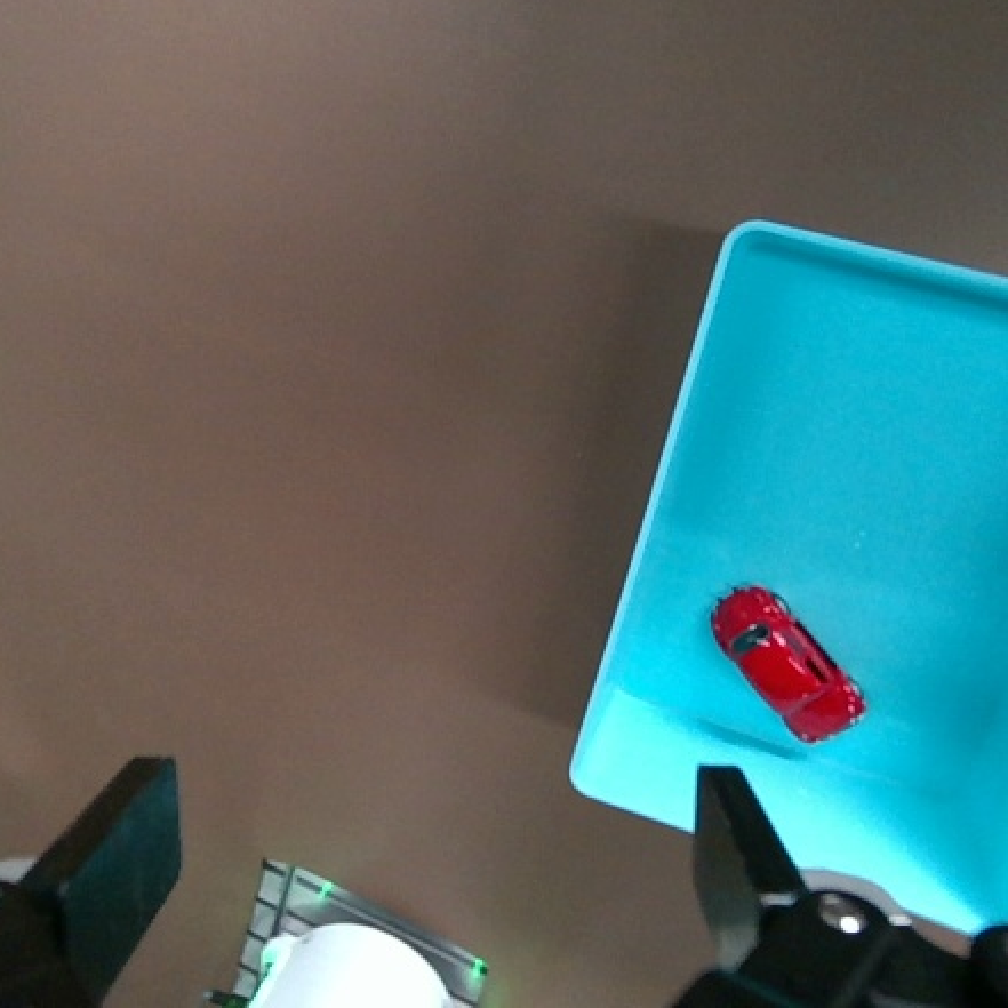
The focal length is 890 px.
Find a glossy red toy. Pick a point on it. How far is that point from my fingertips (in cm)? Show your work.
Where the fingertips would meet: at (443, 785), depth ≈ 16.4 cm
Glossy red toy: at (778, 654), depth ≈ 48.7 cm
Ahead = object depth - fingertip depth = 48.7 - 16.4 = 32.3 cm
Right of the fingertips ≈ 16.3 cm
Down from the fingertips ≈ 4.6 cm
Total distance = √(ahead² + right² + down²) = √(32.3² + 16.3² + 4.6²) = 36.5 cm
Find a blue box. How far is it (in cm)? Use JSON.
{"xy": [965, 465], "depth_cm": 47.3}
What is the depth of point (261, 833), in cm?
68.2
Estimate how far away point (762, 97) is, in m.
0.463
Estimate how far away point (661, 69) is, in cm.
47.0
